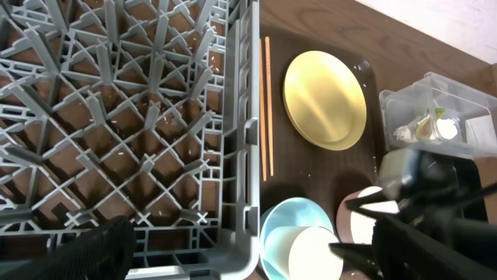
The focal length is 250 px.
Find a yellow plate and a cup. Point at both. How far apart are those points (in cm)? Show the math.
Yellow plate: pixel (324, 103), depth ≈ 46.3 cm
Cup: pixel (300, 257), depth ≈ 28.2 cm
Offset across the image ≈ 21.3 cm
Depth offset = 46.3 - 28.2 = 18.1 cm
Straight-line distance = √(offset across the image² + depth offset²) = √(21.3² + 18.1²) = 28.0 cm
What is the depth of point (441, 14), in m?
0.62
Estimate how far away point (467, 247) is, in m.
0.20
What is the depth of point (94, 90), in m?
0.30
